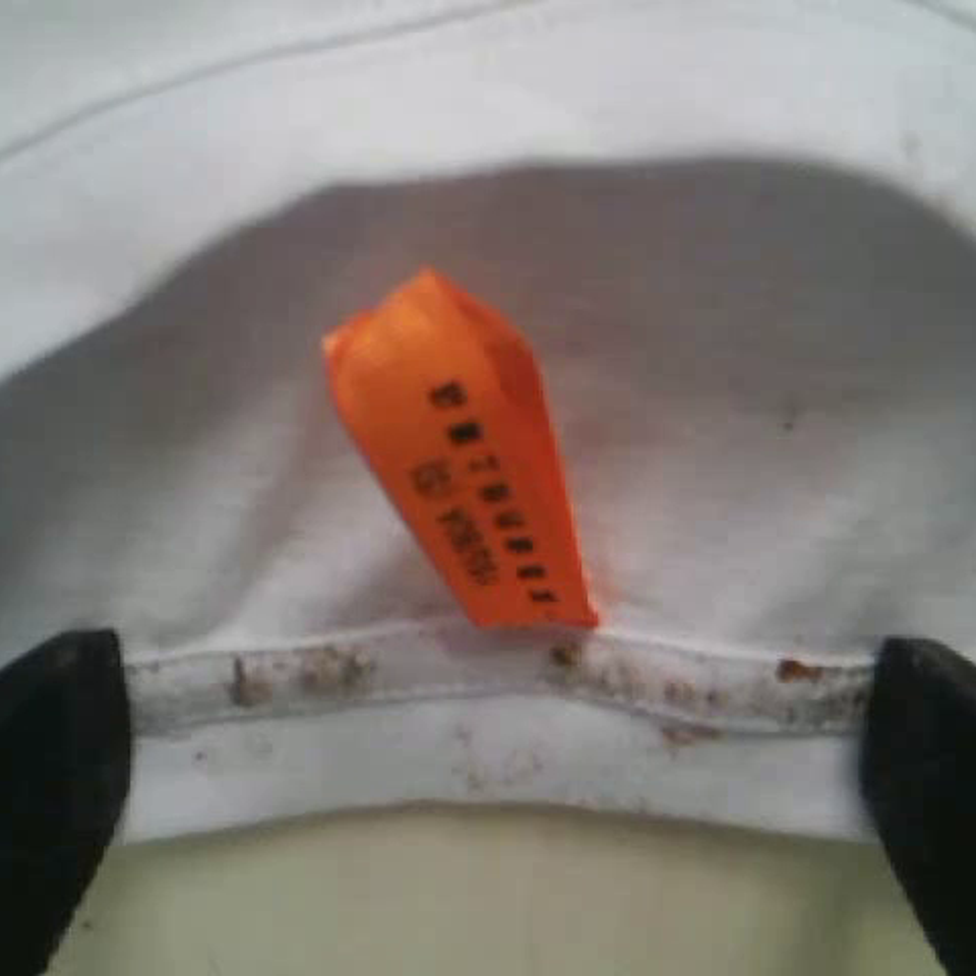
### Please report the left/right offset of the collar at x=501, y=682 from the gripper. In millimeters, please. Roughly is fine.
left 1

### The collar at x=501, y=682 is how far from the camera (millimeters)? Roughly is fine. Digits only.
119

